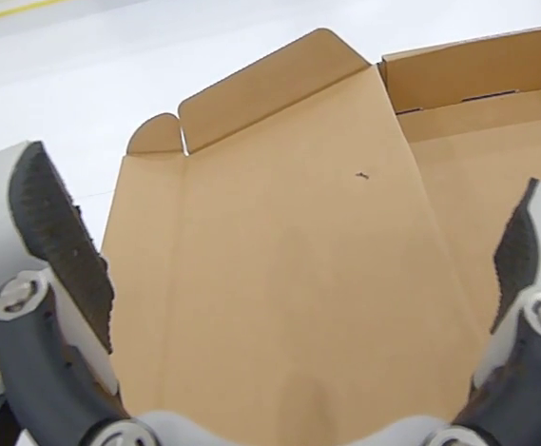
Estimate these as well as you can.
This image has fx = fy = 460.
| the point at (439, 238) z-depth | 0.272 metres |
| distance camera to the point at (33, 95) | 1.902 metres |
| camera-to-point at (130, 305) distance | 0.350 metres |
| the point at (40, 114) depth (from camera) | 1.805 metres |
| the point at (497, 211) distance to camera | 0.348 metres |
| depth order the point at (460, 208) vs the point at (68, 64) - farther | the point at (68, 64) |
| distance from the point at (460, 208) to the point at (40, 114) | 1.857 metres |
